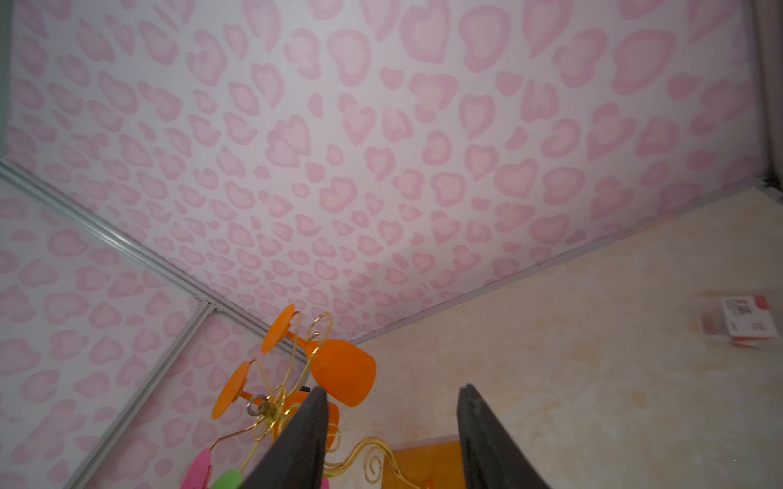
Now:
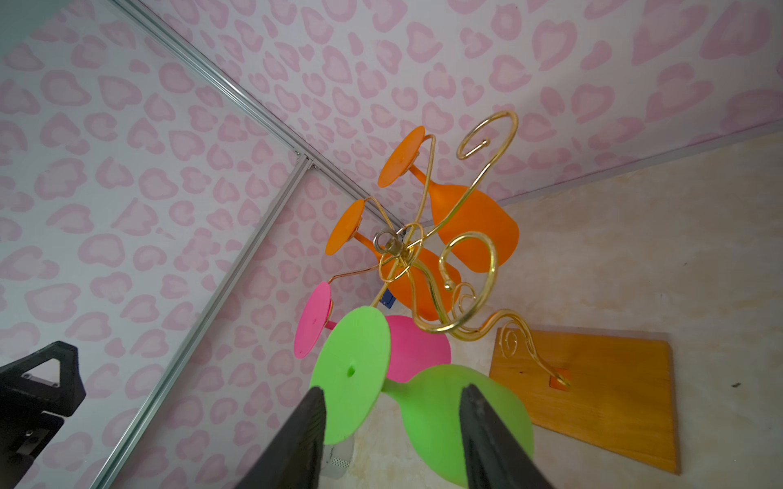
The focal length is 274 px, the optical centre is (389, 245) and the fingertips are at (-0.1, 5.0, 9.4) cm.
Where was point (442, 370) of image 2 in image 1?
out of view
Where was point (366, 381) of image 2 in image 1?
out of view
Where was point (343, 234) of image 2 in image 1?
[230, 394]
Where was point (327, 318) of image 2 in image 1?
[205, 485]
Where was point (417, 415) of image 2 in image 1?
out of view
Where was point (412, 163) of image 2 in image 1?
[287, 331]
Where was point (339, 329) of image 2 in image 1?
out of view
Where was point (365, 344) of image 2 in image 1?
out of view
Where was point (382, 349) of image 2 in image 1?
out of view
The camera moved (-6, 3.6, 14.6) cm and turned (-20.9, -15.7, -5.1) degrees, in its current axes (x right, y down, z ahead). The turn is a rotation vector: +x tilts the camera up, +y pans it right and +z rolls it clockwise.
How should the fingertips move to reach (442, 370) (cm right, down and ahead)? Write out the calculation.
In image 1: out of view, so can't triangulate
Depth by eye ≈ 21.7 cm
Right of the camera ≈ 4.2 cm
Down from the camera ≈ 9.3 cm
Offset = (right, down, depth) - fingertips = (4.2, 9.3, 21.7) - (-0.1, 5.0, 9.4) = (4.3, 4.3, 12.3) cm
Between the fingers? no
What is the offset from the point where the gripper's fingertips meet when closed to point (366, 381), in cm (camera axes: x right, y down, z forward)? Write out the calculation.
In image 1: out of view, so can't triangulate
Depth by eye ≈ 15.2 cm
Right of the camera ≈ -1.2 cm
Down from the camera ≈ 7.0 cm
Offset = (right, down, depth) - fingertips = (-1.2, 7.0, 15.2) - (-0.1, 5.0, 9.4) = (-1.1, 2.0, 5.8) cm
Between the fingers? no
